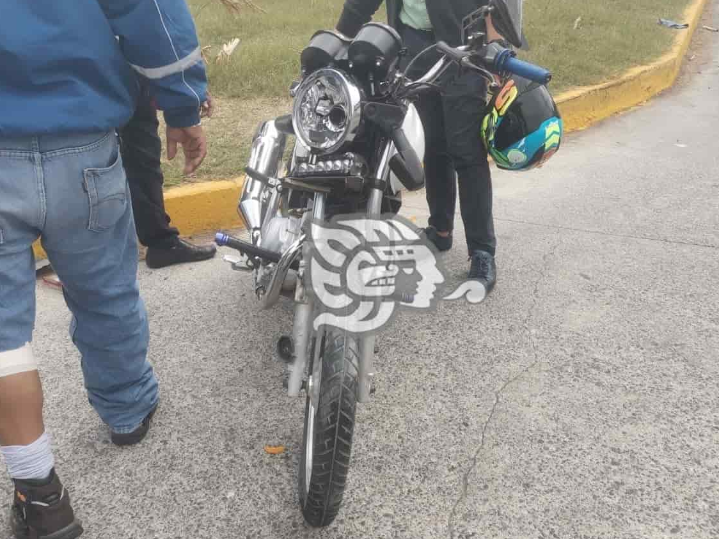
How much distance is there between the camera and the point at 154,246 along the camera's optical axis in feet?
11.5

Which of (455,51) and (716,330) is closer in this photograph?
(455,51)

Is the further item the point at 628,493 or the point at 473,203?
the point at 473,203

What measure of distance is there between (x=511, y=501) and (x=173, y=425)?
1.10 metres

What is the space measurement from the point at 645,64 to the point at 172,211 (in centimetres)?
507

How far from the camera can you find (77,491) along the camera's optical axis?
6.89ft

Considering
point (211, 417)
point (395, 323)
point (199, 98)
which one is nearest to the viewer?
point (199, 98)

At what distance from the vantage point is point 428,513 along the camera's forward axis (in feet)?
6.45

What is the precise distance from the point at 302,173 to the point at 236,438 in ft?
2.86

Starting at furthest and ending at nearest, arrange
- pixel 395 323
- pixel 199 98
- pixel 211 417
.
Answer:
pixel 395 323
pixel 211 417
pixel 199 98

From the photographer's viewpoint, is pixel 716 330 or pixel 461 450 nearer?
pixel 461 450

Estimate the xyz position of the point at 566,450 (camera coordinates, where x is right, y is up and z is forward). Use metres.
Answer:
(0.64, -0.56, 2.18)

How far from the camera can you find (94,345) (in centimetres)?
210

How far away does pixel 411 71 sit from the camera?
2.76m

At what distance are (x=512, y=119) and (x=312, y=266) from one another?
1.01m

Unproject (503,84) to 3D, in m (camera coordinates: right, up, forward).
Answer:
(0.51, 0.65, 2.50)

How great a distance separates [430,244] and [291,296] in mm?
1110

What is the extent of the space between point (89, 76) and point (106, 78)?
1.5 inches

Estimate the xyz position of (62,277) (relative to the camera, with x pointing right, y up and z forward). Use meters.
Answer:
(-0.77, -0.02, 1.92)

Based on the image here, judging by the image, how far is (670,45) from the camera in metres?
7.73

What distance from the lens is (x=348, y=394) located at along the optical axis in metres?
1.76

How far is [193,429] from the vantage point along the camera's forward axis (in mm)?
2346

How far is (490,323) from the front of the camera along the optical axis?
115 inches
